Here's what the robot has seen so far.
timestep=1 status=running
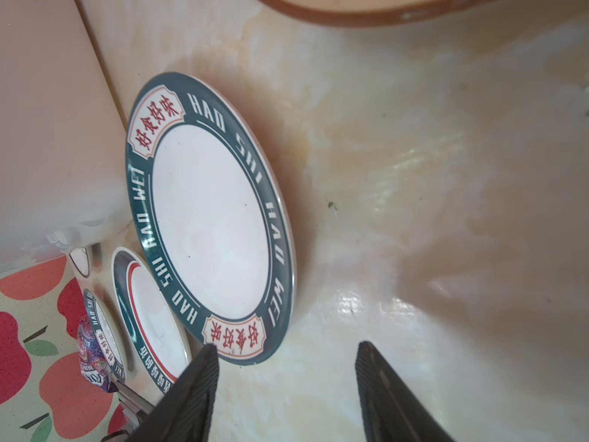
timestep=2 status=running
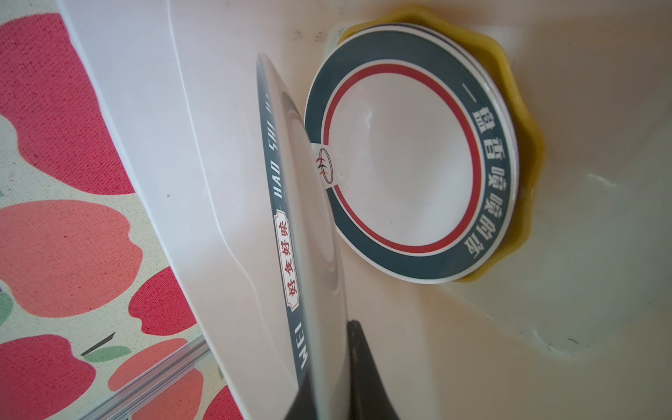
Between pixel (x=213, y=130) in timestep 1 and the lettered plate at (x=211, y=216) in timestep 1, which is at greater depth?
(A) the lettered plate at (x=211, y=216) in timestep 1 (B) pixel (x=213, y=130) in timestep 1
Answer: (A) the lettered plate at (x=211, y=216) in timestep 1
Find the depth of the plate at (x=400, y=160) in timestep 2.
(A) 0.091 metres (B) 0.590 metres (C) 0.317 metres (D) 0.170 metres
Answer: (D) 0.170 metres
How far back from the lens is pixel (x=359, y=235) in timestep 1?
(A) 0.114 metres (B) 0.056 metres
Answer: (A) 0.114 metres
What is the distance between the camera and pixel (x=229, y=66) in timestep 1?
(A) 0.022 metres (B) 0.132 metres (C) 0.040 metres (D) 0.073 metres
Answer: (B) 0.132 metres
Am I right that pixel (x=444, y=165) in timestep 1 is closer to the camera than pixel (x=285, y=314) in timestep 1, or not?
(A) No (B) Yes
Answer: (B) Yes
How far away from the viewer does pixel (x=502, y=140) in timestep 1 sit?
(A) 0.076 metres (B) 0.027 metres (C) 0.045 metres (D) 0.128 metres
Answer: (A) 0.076 metres
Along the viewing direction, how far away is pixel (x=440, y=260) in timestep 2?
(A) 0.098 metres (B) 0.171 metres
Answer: (B) 0.171 metres
